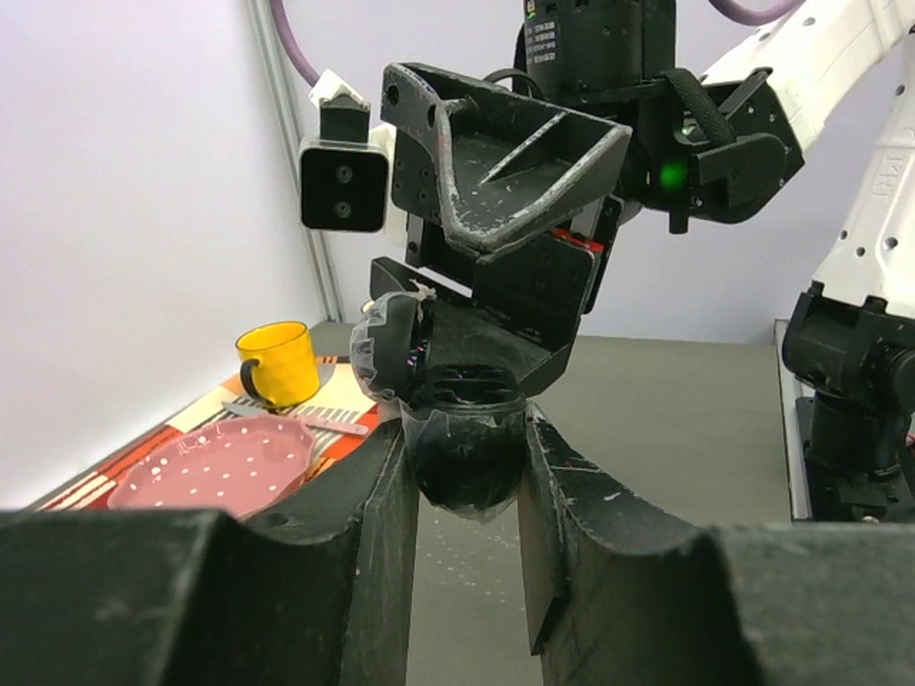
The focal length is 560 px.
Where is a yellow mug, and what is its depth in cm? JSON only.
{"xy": [280, 378], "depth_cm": 67.8}
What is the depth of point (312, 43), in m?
0.84
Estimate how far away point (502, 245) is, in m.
0.14
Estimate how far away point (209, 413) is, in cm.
69.9
